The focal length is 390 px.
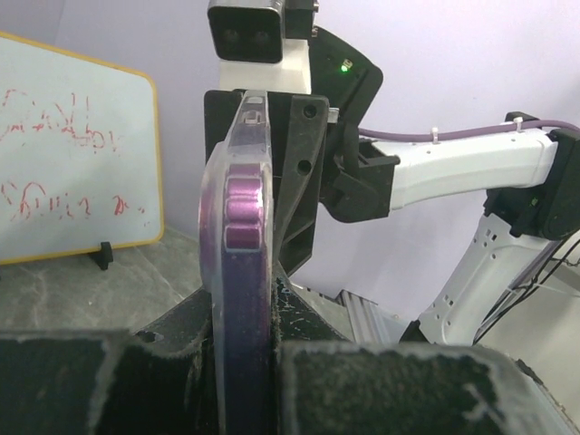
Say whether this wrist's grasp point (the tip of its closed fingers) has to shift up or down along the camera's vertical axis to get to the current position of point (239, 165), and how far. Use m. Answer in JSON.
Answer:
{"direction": "up", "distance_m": 0.028}

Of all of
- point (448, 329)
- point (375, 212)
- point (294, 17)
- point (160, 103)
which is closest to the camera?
point (294, 17)

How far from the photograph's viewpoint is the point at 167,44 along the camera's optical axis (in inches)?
26.21

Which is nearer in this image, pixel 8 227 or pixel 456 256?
pixel 8 227

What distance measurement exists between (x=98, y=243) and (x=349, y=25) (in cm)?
54.0

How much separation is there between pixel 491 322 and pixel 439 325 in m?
0.397

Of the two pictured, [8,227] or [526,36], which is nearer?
[8,227]

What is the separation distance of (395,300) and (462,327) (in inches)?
15.15

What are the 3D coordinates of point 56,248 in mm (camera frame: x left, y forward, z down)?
(310, 501, 42)

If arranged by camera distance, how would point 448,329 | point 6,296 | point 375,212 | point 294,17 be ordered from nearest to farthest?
point 294,17, point 375,212, point 6,296, point 448,329

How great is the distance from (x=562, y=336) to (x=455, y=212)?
496 mm

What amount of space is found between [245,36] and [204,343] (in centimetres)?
20.0

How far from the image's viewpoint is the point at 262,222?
0.063 m

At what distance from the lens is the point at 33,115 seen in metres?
0.479

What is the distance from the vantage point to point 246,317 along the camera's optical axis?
2.57 inches

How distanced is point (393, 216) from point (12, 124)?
0.666 m

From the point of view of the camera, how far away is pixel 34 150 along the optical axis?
0.481 metres

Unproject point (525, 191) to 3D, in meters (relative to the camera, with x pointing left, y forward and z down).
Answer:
(-0.253, 0.433, -0.028)

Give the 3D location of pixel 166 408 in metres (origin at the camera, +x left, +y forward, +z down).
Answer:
(0.014, 0.043, 0.021)

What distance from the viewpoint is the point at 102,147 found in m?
0.563

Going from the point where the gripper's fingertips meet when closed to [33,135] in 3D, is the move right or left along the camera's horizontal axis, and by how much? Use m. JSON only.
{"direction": "left", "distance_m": 0.314}

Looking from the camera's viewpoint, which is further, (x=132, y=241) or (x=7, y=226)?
(x=132, y=241)

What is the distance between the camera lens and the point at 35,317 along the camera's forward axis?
435 mm

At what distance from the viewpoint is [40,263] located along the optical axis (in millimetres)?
506

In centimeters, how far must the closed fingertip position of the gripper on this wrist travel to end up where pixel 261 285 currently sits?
8.5

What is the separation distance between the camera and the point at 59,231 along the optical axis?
1.656 feet

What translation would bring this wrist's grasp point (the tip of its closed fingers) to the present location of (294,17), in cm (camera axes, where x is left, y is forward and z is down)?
(-1.6, 6.8, -12.9)
